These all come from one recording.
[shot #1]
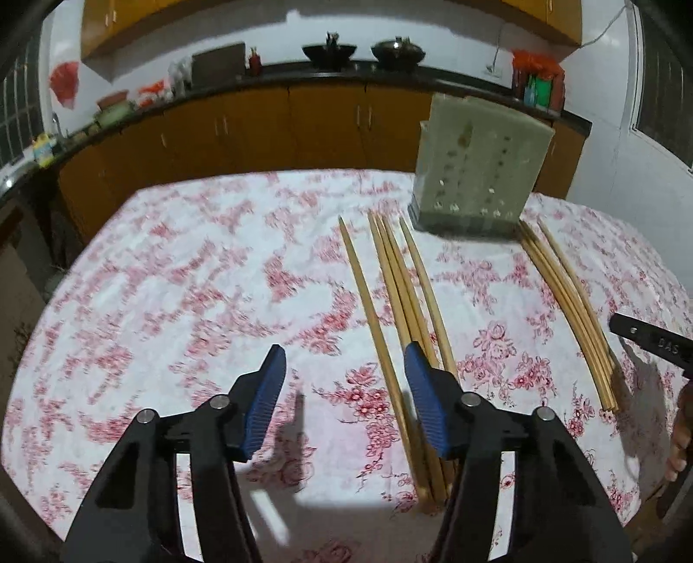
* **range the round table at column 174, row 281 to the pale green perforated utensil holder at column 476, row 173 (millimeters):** 308
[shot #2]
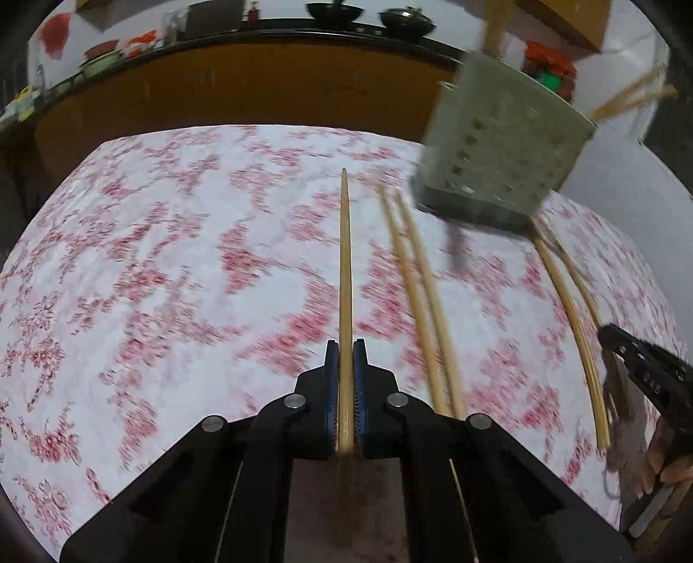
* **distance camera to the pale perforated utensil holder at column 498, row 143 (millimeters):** 161
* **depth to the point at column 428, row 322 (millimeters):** 153
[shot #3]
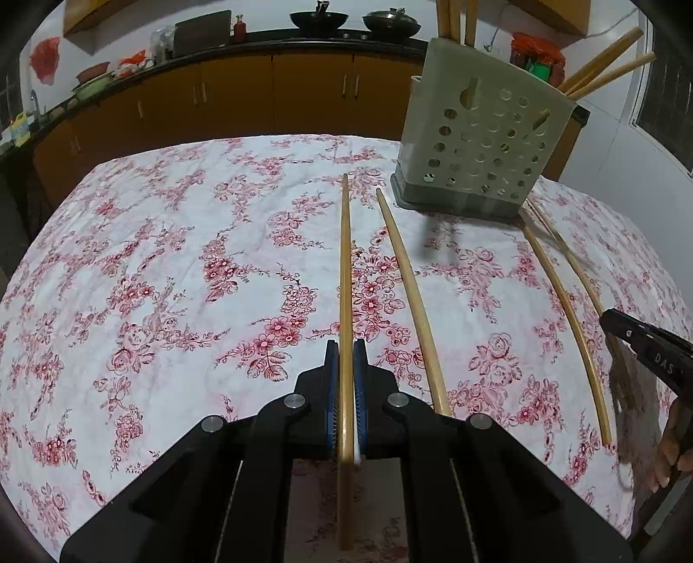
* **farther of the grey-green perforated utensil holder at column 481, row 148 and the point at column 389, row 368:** grey-green perforated utensil holder at column 481, row 148
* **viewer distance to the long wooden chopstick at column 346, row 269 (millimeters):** 167
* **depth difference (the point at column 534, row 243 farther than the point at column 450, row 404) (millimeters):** 92
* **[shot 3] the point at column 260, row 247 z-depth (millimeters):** 175
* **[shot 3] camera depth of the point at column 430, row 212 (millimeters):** 222
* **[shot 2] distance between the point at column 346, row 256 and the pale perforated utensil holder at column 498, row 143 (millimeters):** 148
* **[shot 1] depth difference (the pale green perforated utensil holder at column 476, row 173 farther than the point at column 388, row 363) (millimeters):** 55
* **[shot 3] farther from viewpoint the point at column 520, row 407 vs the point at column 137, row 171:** point at column 137, row 171
